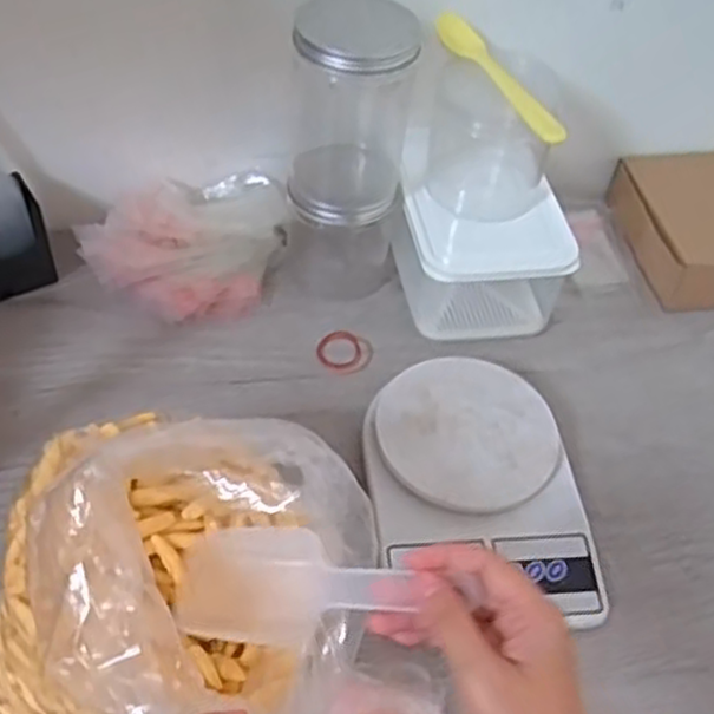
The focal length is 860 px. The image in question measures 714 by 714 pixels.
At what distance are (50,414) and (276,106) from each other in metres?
0.309

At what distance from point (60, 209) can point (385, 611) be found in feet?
1.718

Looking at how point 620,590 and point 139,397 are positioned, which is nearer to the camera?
point 620,590

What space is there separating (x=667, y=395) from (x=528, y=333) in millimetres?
126

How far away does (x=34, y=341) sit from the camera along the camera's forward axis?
69.5 cm

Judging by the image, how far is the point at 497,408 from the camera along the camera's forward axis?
2.137ft

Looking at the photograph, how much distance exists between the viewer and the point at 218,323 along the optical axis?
2.399 ft

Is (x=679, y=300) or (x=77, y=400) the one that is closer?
(x=77, y=400)

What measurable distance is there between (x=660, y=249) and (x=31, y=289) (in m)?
0.556

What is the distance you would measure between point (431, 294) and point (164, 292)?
22.8 centimetres

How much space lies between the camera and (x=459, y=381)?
66.6cm

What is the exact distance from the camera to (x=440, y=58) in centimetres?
69.0

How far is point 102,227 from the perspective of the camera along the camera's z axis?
72.9cm

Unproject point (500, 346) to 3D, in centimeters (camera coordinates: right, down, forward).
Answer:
(12.3, -0.9, 73.7)

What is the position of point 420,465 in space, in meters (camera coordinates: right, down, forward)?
(0.045, 0.077, 0.611)

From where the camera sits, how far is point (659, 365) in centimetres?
73.6

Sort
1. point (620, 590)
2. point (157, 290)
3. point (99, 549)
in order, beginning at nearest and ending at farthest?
point (99, 549) → point (620, 590) → point (157, 290)

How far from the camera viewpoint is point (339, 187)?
27.42 inches

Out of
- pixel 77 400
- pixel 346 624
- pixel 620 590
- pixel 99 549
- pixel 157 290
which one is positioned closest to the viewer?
pixel 99 549

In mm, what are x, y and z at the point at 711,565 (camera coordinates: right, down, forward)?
(253, 149, 612)

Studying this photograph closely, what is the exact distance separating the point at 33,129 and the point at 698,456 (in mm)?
603

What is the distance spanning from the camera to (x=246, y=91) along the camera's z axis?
0.716 metres
